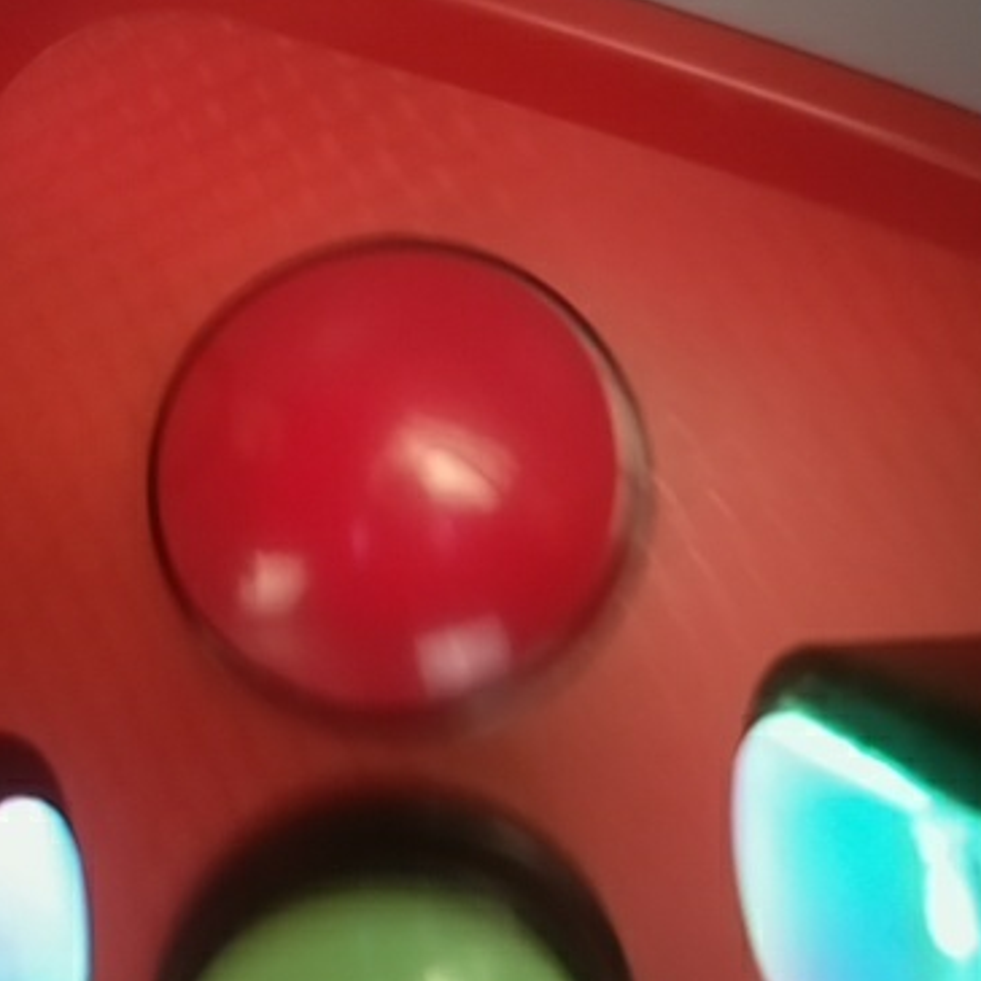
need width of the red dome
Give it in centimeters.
7.7 centimeters
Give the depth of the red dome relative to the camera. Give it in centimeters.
13.8 centimeters
